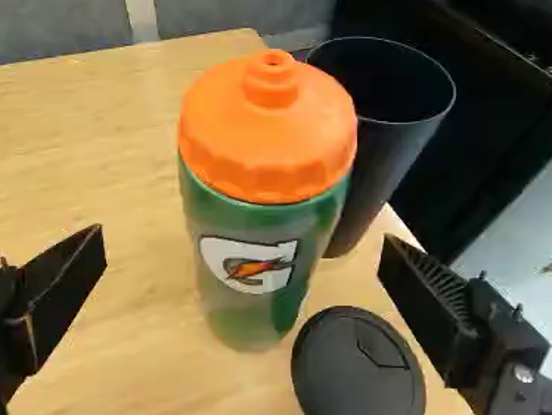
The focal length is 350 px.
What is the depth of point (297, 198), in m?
0.12
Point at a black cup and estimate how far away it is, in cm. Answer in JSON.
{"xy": [393, 108], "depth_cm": 25.3}
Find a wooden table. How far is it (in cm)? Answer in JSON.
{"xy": [126, 384], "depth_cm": 23.5}
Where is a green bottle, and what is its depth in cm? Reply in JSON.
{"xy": [250, 302], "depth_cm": 17.9}
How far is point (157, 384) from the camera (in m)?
0.23
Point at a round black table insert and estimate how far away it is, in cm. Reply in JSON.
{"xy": [359, 381], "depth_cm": 23.7}
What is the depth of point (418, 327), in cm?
14.4
